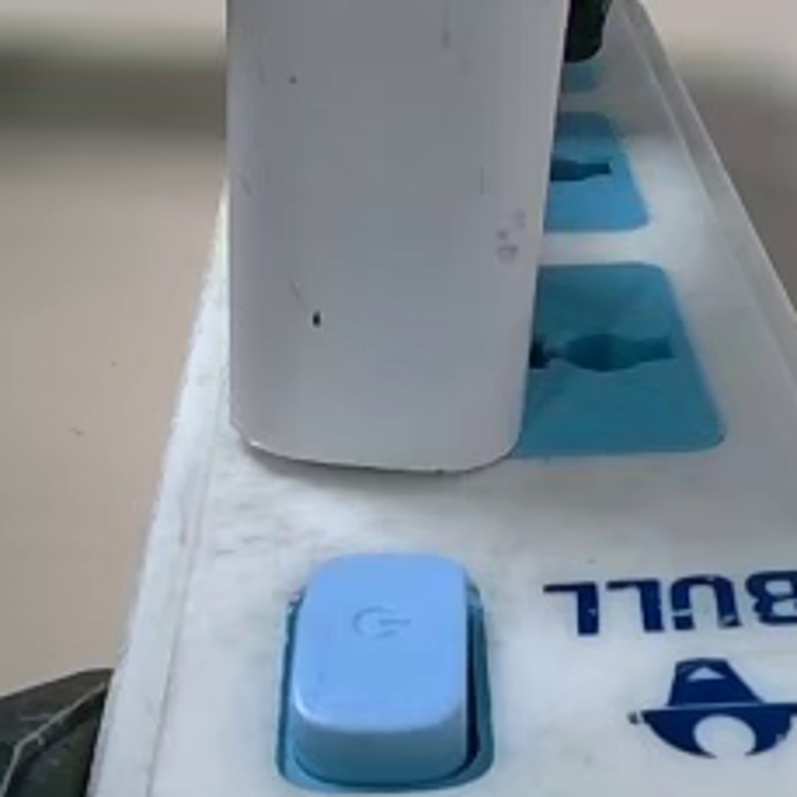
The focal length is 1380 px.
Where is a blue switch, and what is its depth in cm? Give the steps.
Location: (381, 708)
Opposite edges: (290, 669), (471, 669)
Apparent span = 471 − 290 = 181 px
Real span ≈ 1.0 cm
Depth = focal length × real span / apparent span = 1380 × 1.0 / 181 = 7.6 cm
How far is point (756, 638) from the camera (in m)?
0.09
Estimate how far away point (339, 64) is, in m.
0.08
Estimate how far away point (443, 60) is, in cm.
8.3
